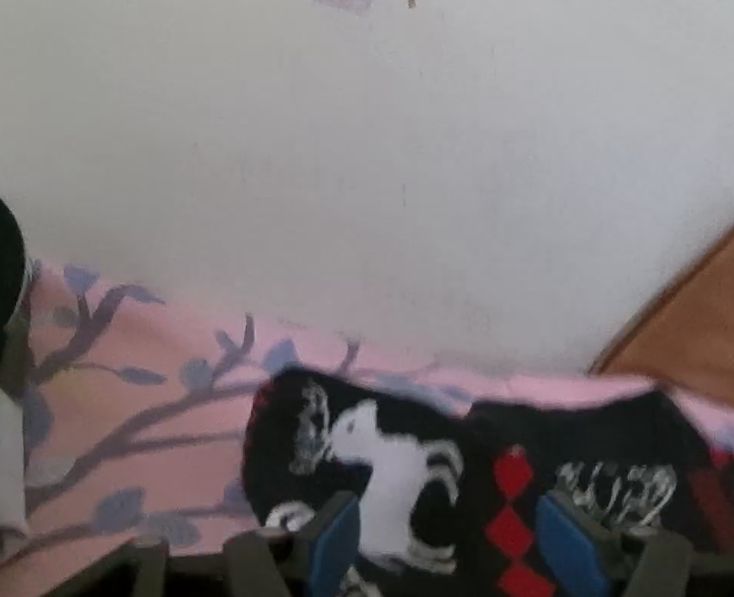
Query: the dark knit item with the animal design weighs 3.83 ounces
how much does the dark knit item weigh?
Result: 3.83 ounces
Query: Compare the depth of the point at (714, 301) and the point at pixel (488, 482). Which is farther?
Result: the point at (714, 301)
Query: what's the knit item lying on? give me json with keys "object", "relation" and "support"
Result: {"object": "black knit item", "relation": "on", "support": "pink fabric with branches and leaves"}
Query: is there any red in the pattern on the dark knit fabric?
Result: yes, it has red diamond shapes on it.
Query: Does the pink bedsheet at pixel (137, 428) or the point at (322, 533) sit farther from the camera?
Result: the pink bedsheet at pixel (137, 428)
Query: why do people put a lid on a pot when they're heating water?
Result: the lid traps heat, so the water boils faster.
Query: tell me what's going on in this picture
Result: a gripper with blue pads is over a black knit item with a white animal and red diamonds, lying on pink leafy fabric by a pale wall.
